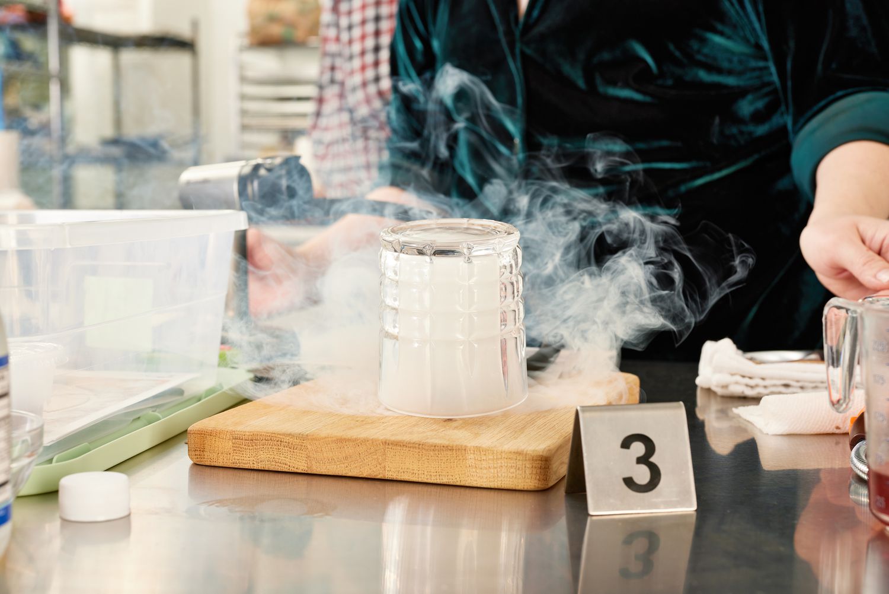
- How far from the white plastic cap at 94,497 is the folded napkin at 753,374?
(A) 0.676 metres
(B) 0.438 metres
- (B) 0.438 metres
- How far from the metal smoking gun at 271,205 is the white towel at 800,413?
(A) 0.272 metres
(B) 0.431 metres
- (B) 0.431 metres
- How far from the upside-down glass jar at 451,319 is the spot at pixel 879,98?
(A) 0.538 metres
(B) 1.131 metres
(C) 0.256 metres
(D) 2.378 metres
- (A) 0.538 metres
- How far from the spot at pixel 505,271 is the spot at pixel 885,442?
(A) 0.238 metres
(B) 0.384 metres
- (A) 0.238 metres
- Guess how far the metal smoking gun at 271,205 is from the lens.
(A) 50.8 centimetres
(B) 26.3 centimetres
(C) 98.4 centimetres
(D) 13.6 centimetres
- (C) 98.4 centimetres
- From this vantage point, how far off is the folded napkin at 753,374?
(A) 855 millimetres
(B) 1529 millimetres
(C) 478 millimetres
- (A) 855 millimetres
